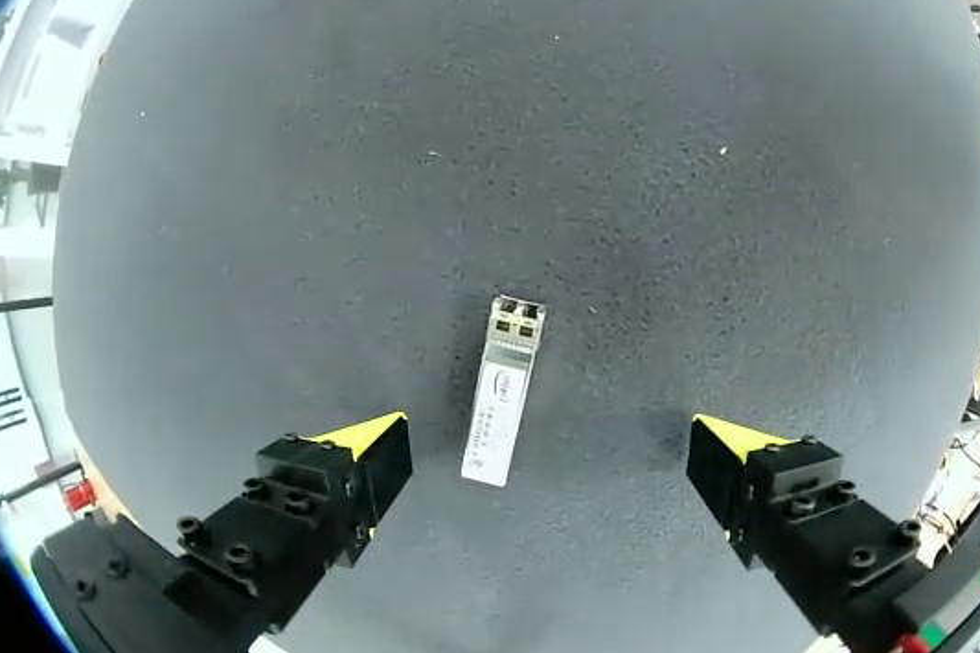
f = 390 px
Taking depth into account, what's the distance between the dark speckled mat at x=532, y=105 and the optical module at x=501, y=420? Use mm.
93 mm or so.
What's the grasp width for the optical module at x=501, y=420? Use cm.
Around 1.4 cm across.
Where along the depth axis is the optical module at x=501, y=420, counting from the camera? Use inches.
4.1 in.
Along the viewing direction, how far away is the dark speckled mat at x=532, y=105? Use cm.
Looks like 10.8 cm.
